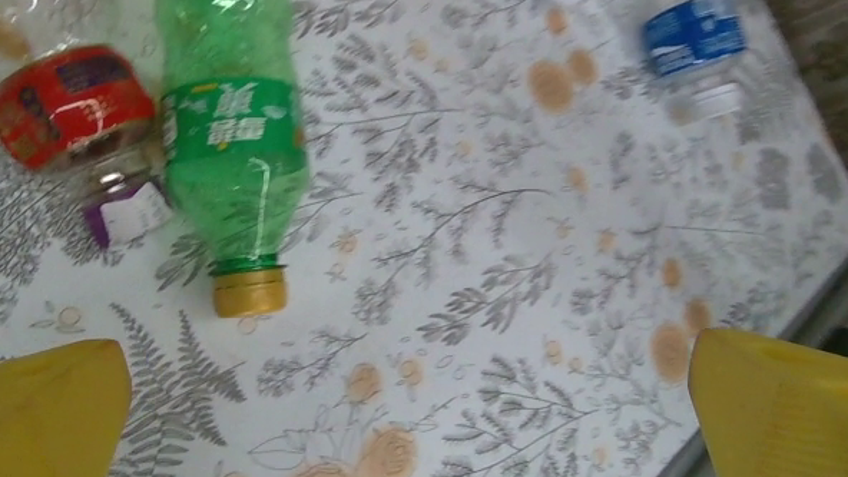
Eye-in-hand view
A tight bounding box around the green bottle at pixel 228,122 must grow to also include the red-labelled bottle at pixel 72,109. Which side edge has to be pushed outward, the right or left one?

left

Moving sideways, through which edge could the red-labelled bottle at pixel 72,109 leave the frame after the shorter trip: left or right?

left

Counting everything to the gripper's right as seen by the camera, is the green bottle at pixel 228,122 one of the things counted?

no

